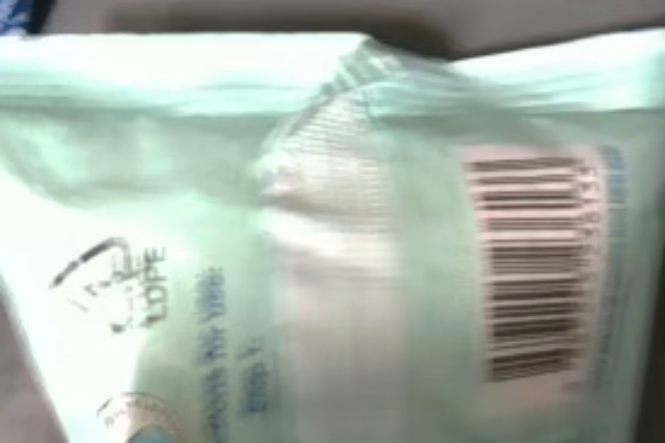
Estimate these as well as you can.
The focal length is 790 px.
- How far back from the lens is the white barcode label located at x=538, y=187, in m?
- 0.083 m
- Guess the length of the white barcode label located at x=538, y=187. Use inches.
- 1.1 in
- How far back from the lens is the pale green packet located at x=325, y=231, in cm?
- 8.1 cm
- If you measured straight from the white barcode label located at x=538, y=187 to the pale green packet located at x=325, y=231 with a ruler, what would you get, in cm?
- 2.3 cm
